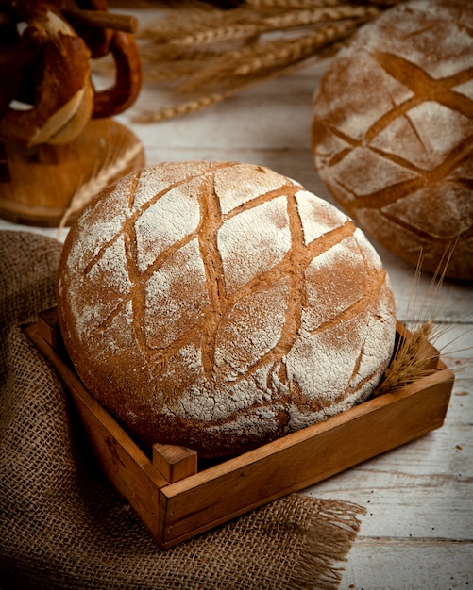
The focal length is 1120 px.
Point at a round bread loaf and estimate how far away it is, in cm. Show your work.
Pixel: (222, 305)
Endpoints: (60, 274), (392, 339)
Size in the image = sqrt((392 - 60)**2 + (339 - 274)**2) = 338 px
Physical size ~ 21.8 cm
Distance = focal length * physical size / size in the image = 1120 * 21.8 / 338 = 72.2 cm
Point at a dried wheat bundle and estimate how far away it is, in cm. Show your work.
Pixel: (422, 334)
Endpoints: (399, 388), (452, 243)
Size in the image = sqrt((452 - 399)**2 + (388 - 243)**2) = 154 px
Physical size ~ 10.6 cm
Distance = focal length * physical size / size in the image = 1120 * 10.6 / 154 = 77.1 cm
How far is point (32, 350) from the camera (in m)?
0.793
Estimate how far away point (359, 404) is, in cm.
75.4
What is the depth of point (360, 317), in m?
0.740
